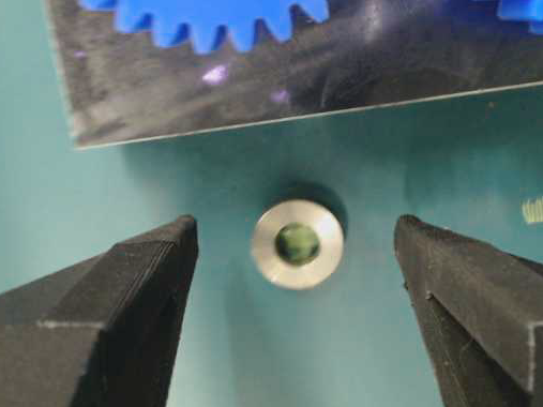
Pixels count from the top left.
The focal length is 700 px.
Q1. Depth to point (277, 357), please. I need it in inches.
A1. 7.7 inches.

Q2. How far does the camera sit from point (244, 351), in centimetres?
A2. 19.5 centimetres.

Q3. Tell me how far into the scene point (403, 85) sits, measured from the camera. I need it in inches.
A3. 5.9 inches.

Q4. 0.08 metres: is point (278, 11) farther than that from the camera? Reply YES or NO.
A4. YES.

